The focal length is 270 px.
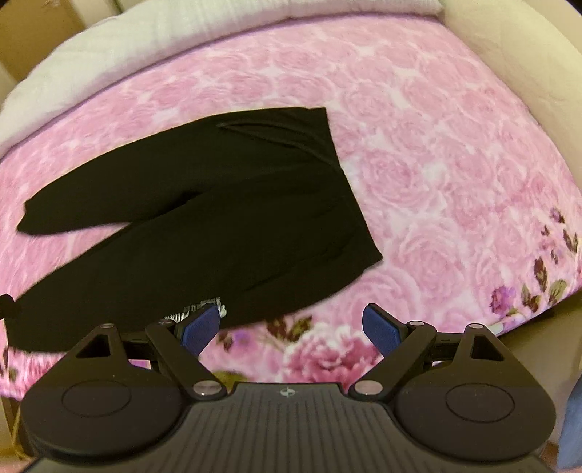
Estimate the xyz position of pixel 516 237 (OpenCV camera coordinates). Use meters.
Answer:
(0.425, -0.022, 0.374)

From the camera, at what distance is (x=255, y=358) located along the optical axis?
0.360 m

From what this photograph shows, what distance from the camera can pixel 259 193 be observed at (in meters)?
0.436

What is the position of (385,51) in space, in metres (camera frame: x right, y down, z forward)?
(0.270, -0.556, 0.575)

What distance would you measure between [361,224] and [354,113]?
0.265 meters

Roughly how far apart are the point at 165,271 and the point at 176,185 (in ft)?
0.536

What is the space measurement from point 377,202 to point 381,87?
324mm

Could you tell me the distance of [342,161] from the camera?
0.467 metres

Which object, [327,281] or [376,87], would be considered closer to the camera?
[327,281]

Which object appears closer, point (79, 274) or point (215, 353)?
point (215, 353)

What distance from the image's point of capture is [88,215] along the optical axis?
1.566ft

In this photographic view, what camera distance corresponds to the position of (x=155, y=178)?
0.479 meters

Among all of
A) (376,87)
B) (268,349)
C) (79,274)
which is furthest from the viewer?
(376,87)

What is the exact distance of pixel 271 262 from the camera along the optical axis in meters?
0.396

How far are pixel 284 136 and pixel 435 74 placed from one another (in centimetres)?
47.5

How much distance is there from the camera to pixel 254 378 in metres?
0.352

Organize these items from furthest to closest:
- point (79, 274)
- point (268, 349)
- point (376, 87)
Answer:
point (376, 87)
point (79, 274)
point (268, 349)

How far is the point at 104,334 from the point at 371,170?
46.7cm

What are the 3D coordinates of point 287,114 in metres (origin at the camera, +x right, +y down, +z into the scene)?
(-0.002, -0.272, 0.498)

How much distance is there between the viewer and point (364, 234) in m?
0.402

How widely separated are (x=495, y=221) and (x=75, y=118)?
1.182 metres

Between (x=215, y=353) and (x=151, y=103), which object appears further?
(x=151, y=103)

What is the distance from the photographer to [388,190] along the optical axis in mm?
438
